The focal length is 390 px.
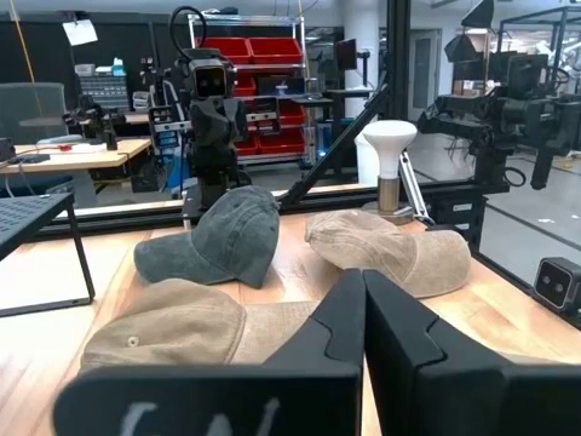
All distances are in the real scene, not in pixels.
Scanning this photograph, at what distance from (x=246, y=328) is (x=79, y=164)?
2016mm

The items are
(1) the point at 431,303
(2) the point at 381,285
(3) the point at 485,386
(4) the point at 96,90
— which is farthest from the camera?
(4) the point at 96,90

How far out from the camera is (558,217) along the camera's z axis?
3131 millimetres

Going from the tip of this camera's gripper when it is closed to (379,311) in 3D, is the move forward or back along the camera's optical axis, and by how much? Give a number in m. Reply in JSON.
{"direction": "back", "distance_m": 0.027}

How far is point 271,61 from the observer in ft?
14.757

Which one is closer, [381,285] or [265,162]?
[381,285]

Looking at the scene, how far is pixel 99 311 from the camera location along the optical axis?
483mm

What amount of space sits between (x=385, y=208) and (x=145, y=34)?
4794mm

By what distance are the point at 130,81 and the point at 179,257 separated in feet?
15.002

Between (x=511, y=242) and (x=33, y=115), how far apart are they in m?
3.439

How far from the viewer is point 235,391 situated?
0.034 m

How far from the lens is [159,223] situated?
2.494 feet

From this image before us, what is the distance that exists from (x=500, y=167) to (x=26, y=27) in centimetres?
536.7

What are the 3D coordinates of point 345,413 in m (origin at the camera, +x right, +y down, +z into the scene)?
(0.005, 0.017, 0.034)

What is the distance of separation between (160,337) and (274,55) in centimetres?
459.7

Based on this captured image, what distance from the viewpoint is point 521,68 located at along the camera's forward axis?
0.682 m

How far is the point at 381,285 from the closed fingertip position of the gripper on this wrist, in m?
0.017

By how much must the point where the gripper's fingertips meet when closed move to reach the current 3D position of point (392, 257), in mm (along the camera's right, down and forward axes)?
(99, 26, 342)

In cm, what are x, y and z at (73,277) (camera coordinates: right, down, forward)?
(-29.9, 8.3, 57.1)

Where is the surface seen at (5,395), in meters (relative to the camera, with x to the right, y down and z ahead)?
(-0.244, 0.153, 0.358)

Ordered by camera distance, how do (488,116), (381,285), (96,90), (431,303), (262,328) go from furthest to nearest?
1. (96,90)
2. (488,116)
3. (431,303)
4. (262,328)
5. (381,285)

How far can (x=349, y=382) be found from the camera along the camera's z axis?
0.036m

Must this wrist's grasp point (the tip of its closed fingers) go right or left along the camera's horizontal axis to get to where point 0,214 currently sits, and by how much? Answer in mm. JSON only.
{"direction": "left", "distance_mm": 290}

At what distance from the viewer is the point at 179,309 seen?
37.0cm

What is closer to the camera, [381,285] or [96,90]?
[381,285]

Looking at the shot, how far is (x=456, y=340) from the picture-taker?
64 mm

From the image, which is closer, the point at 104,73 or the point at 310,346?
the point at 310,346
